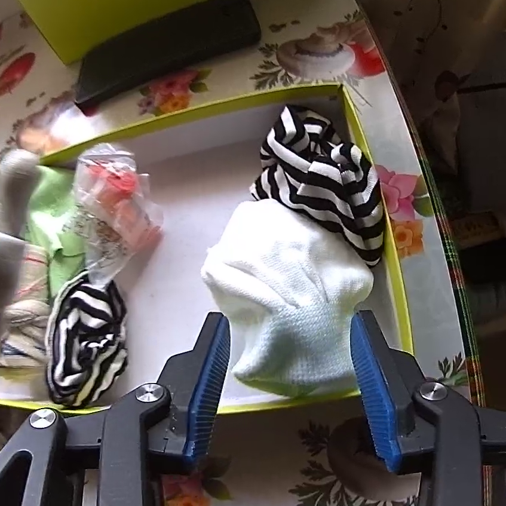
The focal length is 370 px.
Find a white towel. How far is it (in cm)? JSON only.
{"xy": [286, 280], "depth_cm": 13.6}
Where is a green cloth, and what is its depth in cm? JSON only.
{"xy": [50, 232], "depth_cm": 19.0}
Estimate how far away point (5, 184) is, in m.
0.104
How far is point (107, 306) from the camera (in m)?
0.174
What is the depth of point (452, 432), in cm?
6.4
